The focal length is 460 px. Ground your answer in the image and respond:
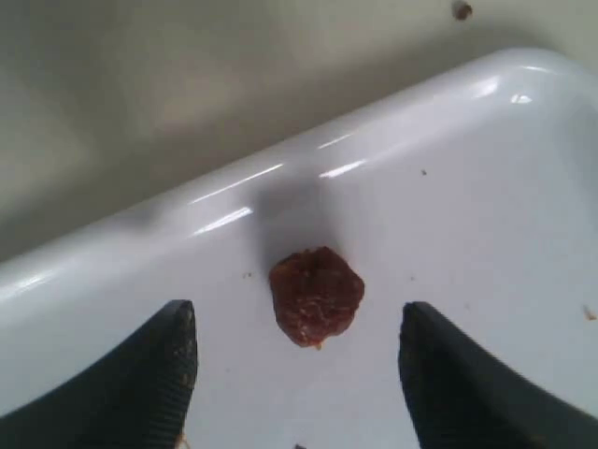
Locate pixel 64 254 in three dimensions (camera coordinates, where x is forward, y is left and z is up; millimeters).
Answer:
(153, 77, -16)

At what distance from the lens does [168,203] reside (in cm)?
15.4

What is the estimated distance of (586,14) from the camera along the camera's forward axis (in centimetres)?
16.8

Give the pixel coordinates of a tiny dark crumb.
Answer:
(460,10)

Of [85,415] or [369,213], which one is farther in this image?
[369,213]

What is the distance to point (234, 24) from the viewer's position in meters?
0.17

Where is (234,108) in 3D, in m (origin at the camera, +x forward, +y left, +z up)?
(0.163, 0.022, 0.035)

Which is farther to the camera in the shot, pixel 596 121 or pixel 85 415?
pixel 596 121

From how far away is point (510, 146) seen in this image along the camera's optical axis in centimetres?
16.1

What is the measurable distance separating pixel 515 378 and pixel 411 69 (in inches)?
4.49

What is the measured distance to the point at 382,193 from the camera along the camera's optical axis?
6.27 inches

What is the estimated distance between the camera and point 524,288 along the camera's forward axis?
0.16 meters

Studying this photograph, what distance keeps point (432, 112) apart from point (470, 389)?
10.4 cm

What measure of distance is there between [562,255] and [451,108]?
63mm

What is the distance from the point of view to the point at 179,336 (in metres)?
0.10

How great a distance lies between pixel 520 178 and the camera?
0.526ft

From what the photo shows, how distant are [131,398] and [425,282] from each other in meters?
0.11
